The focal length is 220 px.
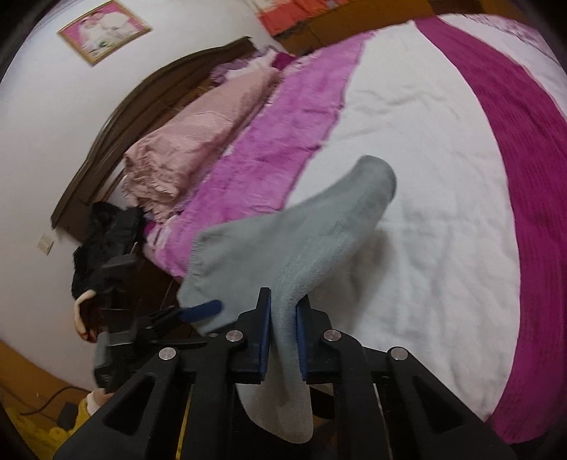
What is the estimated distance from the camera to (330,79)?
0.54 meters

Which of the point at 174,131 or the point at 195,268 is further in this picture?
the point at 174,131

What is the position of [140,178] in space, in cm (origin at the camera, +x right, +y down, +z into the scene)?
(-58.8, -24.7, 73.8)

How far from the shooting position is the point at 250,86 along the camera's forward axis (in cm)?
76.3

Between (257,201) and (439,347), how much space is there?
31.3cm

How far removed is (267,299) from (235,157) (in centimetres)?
54.6

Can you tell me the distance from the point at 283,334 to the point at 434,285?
0.12 meters

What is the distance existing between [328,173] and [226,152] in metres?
0.50

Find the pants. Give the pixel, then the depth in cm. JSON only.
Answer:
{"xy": [284, 244], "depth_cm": 22.6}

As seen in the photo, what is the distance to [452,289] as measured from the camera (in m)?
0.12

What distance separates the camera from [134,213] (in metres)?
0.77

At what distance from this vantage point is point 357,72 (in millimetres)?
456

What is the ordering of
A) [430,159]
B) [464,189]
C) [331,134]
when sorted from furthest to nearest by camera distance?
[331,134] > [430,159] > [464,189]

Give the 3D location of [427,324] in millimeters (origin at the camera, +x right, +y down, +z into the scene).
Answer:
(103, 62, 122)

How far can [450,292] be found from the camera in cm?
12.1

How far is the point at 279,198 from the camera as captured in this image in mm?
321

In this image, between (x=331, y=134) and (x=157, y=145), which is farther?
(x=157, y=145)

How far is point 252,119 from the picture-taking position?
2.530ft
